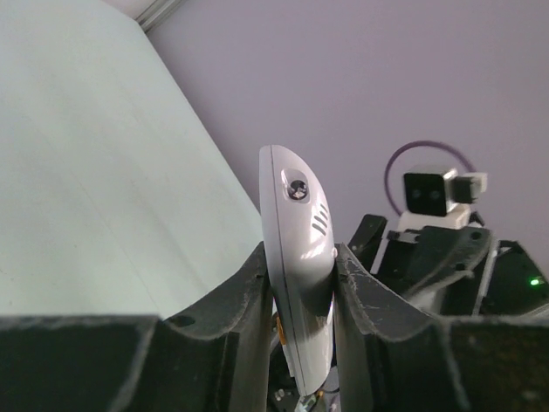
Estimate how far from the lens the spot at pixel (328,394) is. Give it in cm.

~60.2 centimetres

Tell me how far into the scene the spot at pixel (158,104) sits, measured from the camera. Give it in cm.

~72.4 centimetres

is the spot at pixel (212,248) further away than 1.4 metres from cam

no

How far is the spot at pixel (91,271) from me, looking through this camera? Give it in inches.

~14.8 inches

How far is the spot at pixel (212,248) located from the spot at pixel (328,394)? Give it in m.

~0.303 metres

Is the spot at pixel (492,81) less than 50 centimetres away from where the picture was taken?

no

